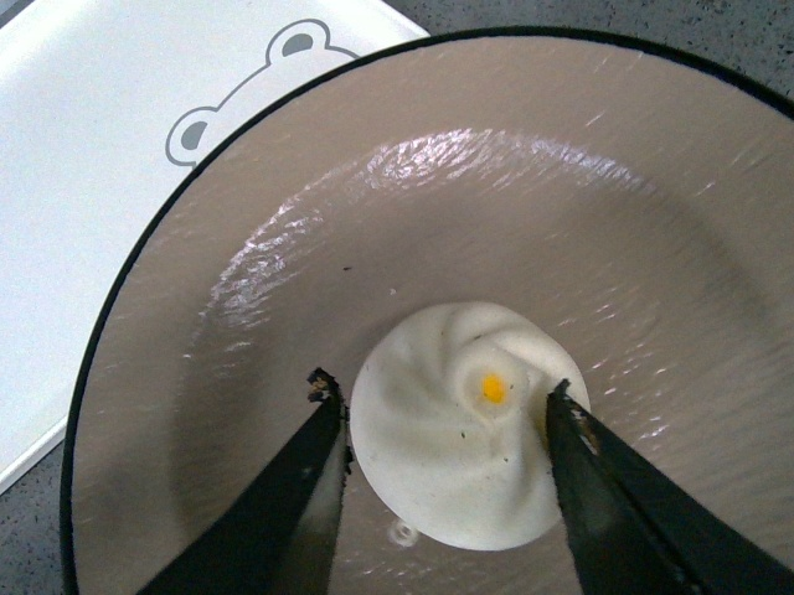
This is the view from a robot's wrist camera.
Q: What's the left/right, up/down, in/out move that gets the jaws onto the brown-grey plate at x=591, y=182, in mm? Roughly is fine. Count right and down and forward as positive.
A: (48, -29, 64)
